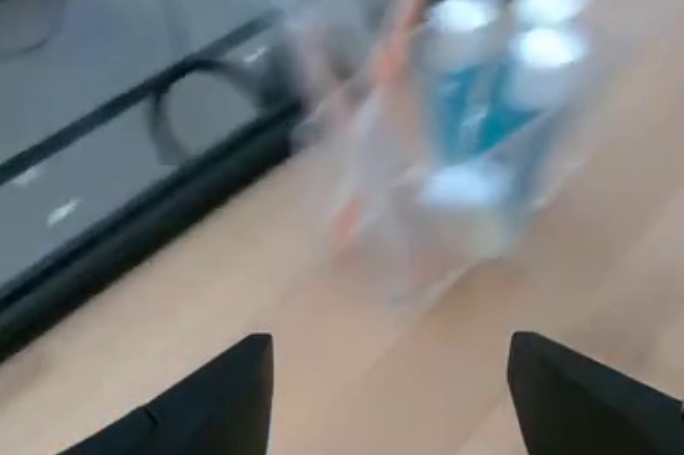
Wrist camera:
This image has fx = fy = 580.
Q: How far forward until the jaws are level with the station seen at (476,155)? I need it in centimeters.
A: I'd say 13.6 cm.
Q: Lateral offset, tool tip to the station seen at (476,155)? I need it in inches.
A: From here, 1.8 in to the right.
